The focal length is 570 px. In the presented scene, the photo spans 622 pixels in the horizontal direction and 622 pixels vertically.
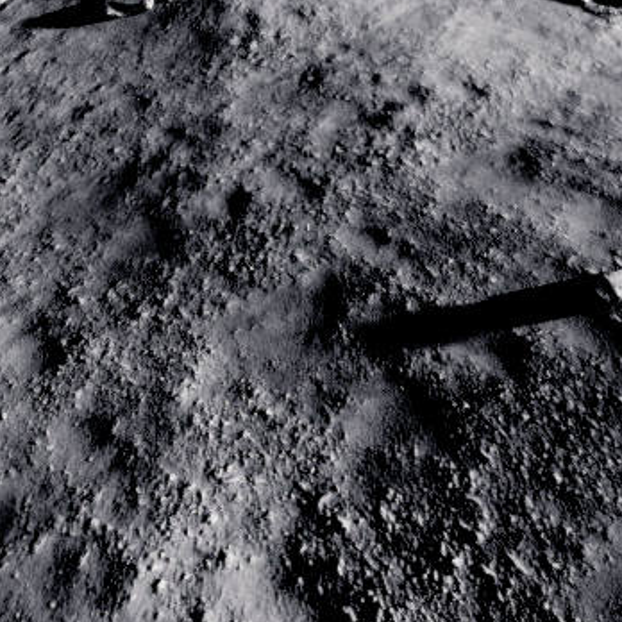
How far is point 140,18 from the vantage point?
489 inches

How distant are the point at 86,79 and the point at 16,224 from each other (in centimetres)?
424

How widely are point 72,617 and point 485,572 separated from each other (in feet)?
10.00

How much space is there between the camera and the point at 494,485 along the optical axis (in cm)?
485

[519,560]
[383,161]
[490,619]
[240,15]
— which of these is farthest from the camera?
[240,15]

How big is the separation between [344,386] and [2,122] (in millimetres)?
8174

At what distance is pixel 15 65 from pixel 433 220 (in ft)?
29.8

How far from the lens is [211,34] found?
11723 millimetres

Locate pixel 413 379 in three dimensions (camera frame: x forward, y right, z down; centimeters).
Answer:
(569, 98, 69)

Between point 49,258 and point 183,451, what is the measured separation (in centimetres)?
384

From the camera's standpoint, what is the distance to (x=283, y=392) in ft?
18.3

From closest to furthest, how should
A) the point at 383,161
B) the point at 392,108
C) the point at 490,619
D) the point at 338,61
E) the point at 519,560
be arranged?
the point at 490,619 → the point at 519,560 → the point at 383,161 → the point at 392,108 → the point at 338,61

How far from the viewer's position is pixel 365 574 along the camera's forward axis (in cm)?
418

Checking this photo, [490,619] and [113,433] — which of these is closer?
[490,619]

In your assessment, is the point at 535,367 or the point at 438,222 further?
the point at 438,222

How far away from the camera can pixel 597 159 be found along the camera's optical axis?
8.76 metres

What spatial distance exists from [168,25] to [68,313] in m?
8.16

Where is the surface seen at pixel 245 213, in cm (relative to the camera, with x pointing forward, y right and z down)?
(779, -91, -129)

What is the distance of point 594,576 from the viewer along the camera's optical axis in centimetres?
430

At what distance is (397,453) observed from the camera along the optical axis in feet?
16.6

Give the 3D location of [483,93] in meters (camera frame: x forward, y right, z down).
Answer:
(10.42, 2.86, -3.63)

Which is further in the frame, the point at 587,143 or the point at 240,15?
the point at 240,15

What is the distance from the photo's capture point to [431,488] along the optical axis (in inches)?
190
